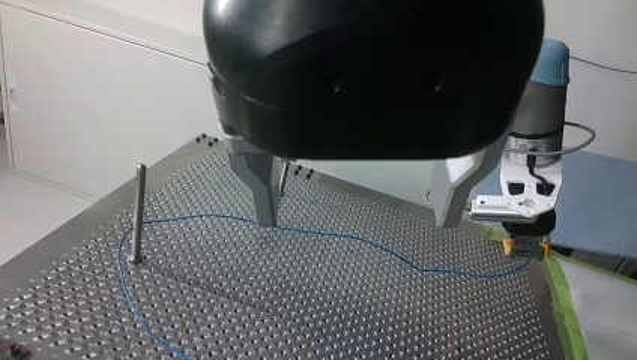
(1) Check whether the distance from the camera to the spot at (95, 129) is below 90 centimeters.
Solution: No
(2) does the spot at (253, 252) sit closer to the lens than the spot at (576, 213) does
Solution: Yes
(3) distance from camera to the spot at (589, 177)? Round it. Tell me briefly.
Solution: Around 127 centimeters.
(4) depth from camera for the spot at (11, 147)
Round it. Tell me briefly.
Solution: Roughly 185 centimeters.
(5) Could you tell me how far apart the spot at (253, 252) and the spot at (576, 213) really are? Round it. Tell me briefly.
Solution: 82 centimeters
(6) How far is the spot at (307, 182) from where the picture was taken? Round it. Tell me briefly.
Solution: Roughly 101 centimeters from the viewpoint.
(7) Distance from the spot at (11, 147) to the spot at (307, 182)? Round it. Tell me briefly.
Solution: roughly 150 centimeters
